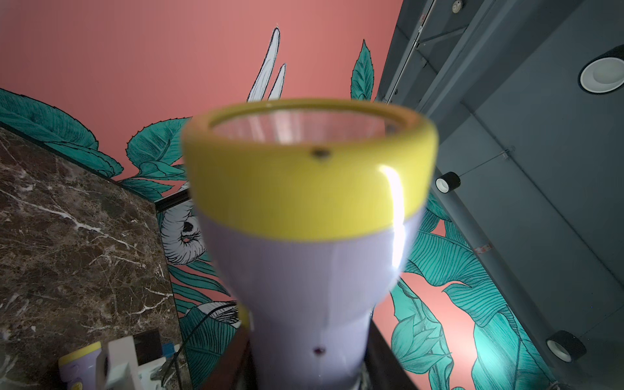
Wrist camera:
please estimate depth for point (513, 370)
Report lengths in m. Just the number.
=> 0.644
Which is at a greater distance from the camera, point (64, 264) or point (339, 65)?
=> point (339, 65)
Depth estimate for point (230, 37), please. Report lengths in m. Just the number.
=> 0.487
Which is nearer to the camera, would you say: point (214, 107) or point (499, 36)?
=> point (214, 107)
